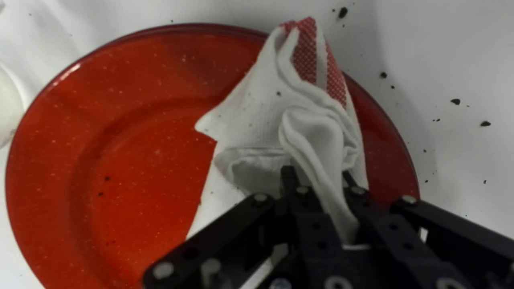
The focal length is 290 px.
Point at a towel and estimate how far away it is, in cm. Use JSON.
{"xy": [282, 123], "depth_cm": 14.1}
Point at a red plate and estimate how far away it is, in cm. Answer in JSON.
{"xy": [111, 155], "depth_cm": 19.4}
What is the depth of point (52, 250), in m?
0.211
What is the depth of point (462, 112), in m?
0.179
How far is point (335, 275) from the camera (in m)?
0.074
